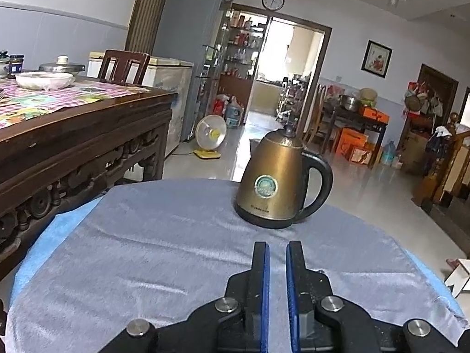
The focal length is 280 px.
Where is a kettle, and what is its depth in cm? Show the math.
Position in the image: (270, 196)
Opposite edges: (242, 217), (312, 152)
Apparent size = √((312 - 242)² + (217 - 152)²) = 96 px
True size ≈ 22.5 cm
Depth = focal length × true size / apparent size = 280 × 22.5 / 96 = 65.6 cm
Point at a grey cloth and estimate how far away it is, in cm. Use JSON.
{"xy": [158, 250], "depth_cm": 47.1}
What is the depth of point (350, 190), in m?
3.02
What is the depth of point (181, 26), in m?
2.61
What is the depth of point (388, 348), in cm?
6.2
